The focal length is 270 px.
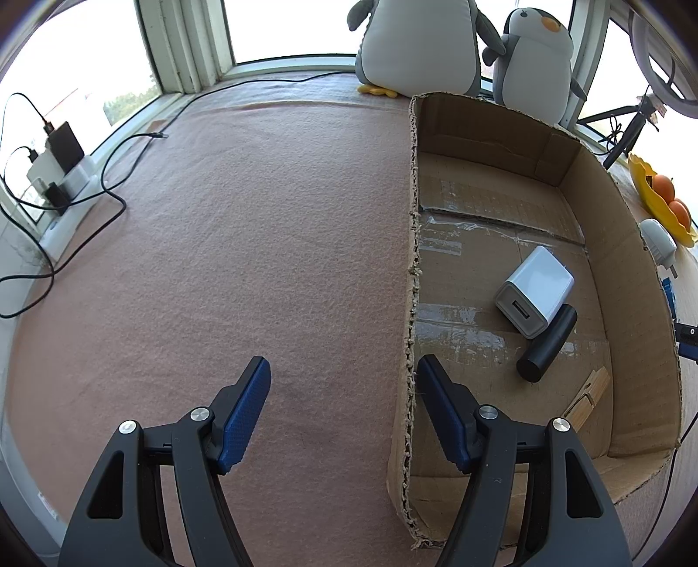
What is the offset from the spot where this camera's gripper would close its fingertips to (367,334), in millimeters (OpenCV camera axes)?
(13, -12, 4)

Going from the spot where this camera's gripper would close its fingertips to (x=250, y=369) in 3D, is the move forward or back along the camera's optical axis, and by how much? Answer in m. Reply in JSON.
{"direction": "back", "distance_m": 0.030}

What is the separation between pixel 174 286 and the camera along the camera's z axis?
15.1cm

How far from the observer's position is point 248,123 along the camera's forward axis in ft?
0.833

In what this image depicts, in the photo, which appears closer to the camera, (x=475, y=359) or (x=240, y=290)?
(x=475, y=359)

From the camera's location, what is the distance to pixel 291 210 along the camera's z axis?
7.01 inches

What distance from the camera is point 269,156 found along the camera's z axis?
0.213m

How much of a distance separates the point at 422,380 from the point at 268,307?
8.9 cm

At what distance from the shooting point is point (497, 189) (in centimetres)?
18.2

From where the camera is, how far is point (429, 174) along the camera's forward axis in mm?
186

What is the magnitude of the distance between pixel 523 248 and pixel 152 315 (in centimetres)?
25.5

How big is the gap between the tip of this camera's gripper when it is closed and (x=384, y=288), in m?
0.045

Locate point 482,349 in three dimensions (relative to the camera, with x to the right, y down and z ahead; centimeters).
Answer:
(7.2, 3.1, 12.3)

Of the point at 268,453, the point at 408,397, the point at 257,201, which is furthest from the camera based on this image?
the point at 257,201

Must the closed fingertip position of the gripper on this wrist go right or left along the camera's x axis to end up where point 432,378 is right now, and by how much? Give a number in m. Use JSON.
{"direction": "right", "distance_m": 0.034}

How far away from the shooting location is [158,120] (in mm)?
295

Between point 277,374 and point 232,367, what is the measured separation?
0.025 meters

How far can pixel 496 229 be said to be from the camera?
0.162 m

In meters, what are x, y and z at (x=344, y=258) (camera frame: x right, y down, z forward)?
(0.001, -0.019, 0.157)

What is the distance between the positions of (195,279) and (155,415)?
0.089m

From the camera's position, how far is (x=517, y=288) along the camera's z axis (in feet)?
0.374

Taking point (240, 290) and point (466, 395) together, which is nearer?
point (466, 395)

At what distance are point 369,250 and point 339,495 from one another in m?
0.136

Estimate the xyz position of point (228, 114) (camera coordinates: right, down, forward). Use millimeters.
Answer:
(-156, -238, 277)

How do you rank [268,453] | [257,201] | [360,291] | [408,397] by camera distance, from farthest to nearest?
[257,201] > [360,291] > [268,453] > [408,397]

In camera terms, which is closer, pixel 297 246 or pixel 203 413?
pixel 203 413

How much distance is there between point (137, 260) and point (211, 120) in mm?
232
